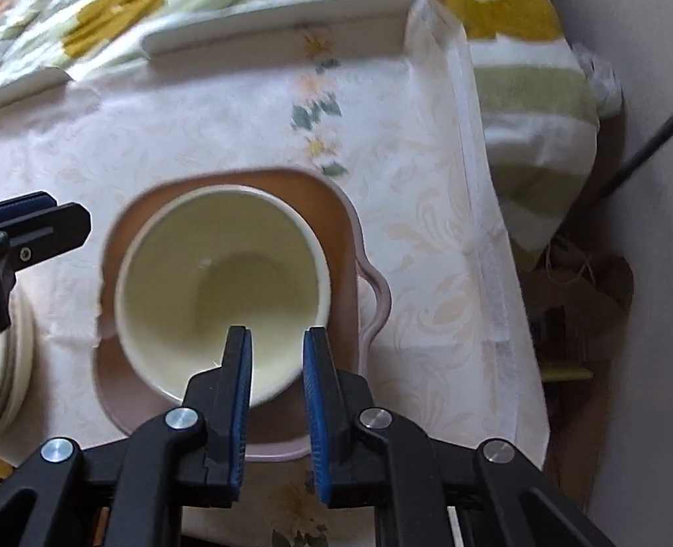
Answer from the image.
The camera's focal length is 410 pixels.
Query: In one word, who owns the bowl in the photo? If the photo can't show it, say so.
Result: Unknown
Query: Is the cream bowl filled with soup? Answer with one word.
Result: No
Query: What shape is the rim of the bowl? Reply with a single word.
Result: Round
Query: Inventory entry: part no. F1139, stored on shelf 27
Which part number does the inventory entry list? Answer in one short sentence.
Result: The part number listed is F1139.
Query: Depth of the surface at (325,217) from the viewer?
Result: 8 inches
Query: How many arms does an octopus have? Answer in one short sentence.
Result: An octopus has eight arms.
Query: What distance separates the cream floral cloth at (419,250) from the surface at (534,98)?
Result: 14 inches
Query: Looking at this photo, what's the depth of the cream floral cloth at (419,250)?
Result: 10 inches
